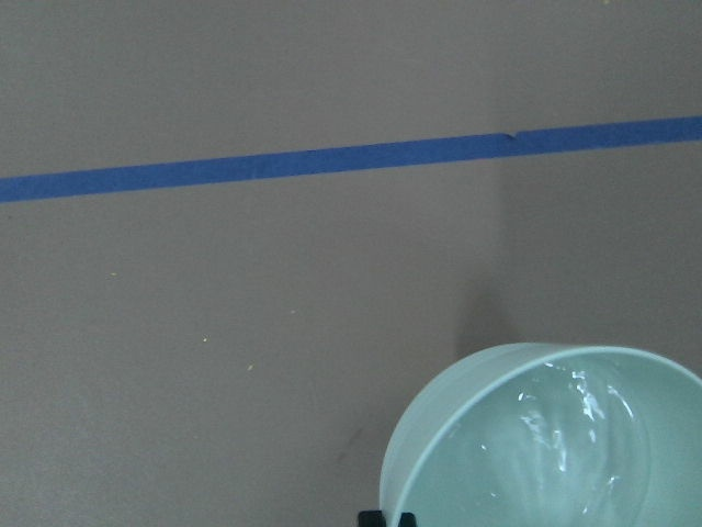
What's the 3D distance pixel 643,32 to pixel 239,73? 170mm.
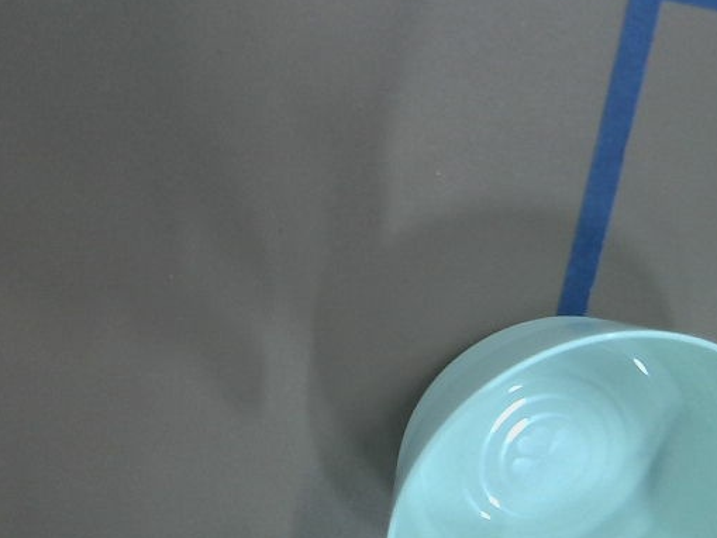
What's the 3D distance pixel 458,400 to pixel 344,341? 49mm.
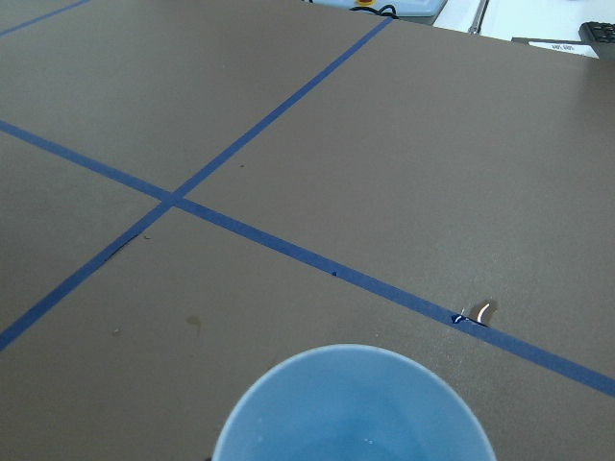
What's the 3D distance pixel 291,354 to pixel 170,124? 254mm.
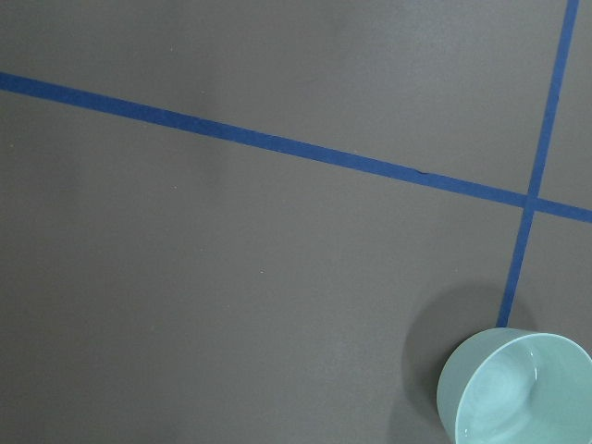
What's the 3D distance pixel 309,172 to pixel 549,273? 214mm.
